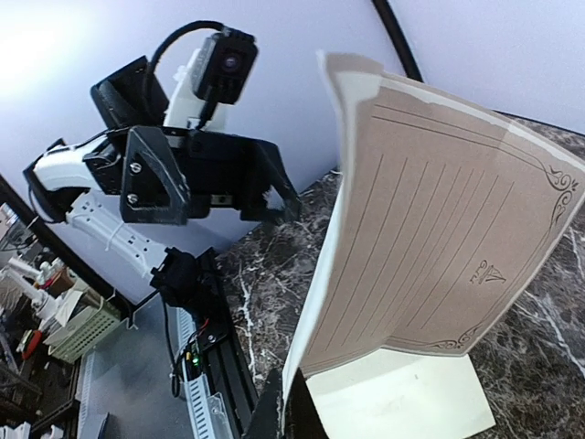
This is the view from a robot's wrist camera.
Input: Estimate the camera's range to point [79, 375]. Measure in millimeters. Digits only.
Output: 671
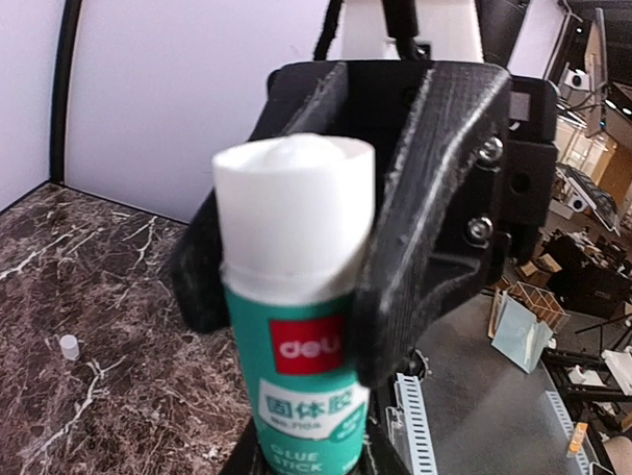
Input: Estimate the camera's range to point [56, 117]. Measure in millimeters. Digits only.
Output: 643
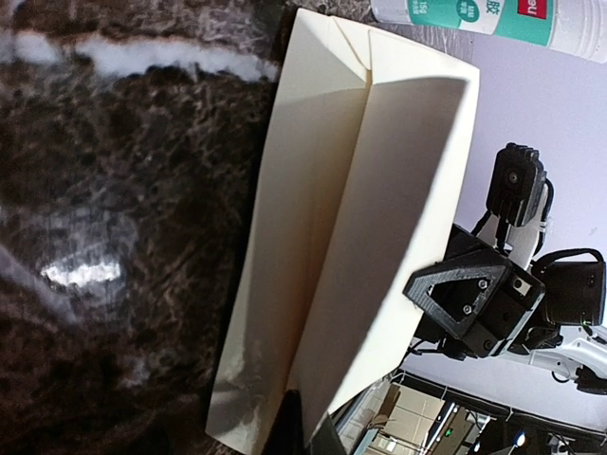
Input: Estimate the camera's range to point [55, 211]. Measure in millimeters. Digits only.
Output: 36
